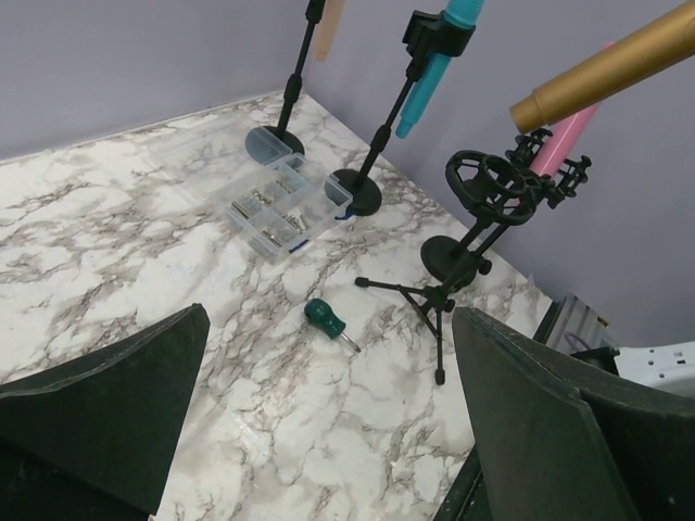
1. One statement says the gold microphone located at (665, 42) is right of the image centre; another says it is left. Which should be accepted, the second or the first? Format: JSON
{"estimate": "the first"}
2. Is the gold microphone most distant from the left or right edge of the photo? Format: JSON
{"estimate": "left"}
